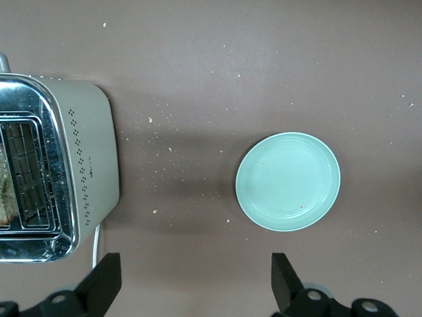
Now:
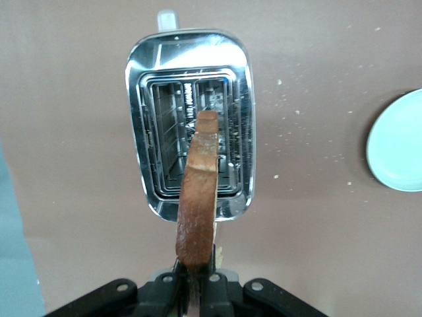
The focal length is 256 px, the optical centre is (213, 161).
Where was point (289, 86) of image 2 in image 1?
[159, 124]
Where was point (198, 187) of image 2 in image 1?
out of view
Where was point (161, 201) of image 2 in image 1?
out of view
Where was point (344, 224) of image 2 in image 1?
[228, 261]
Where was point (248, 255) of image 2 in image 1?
[135, 290]
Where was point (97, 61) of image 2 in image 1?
out of view
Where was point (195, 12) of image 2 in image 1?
[64, 50]
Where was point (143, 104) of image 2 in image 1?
out of view
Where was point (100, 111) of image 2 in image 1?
out of view
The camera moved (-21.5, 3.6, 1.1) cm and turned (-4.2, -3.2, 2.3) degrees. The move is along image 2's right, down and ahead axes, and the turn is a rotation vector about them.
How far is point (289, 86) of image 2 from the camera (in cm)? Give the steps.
Same point in image 1: (159, 124)
Lens distortion: small
Corrected for the turn = (159, 124) rotated by (4.2, 3.2, -2.3) degrees = (171, 107)
Shift in x = 171 - 289 = -118 px
Pixels from centre = 171 - 213 = -42 px
Depth = (focal length × move right - pixels from centre × move ahead) / shift = (256 × (-21.5) - (-42) × 1.1) / (-118) = (-5504 - (-46.2)) / (-118) = -5457.8 / (-118) = 46.3 cm
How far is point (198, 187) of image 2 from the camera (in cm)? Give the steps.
Same point in image 1: out of view, so can't triangulate
Depth ≈ 13.5 cm
